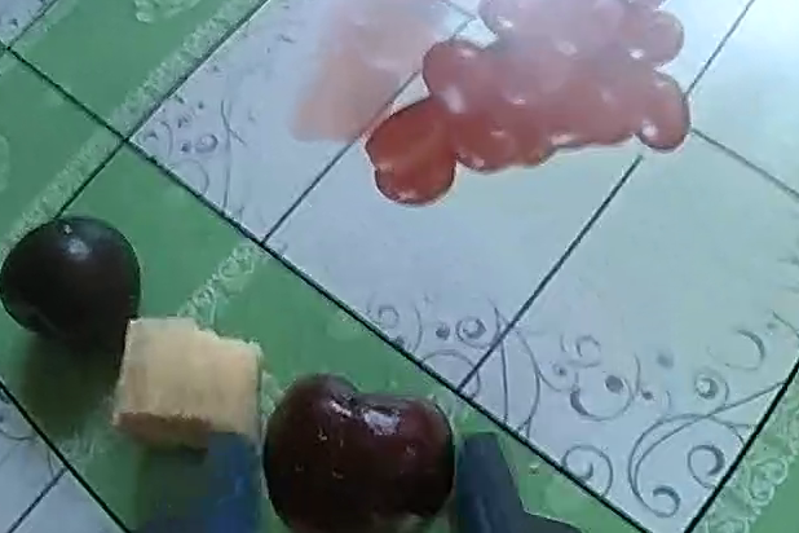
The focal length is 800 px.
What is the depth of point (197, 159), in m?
0.17
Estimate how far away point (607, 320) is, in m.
0.14
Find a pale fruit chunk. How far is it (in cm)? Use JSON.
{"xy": [190, 379], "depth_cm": 12.7}
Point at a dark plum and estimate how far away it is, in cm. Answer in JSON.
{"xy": [69, 278], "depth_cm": 14.3}
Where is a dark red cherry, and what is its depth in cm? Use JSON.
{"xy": [358, 461], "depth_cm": 11.3}
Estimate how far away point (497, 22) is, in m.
0.17
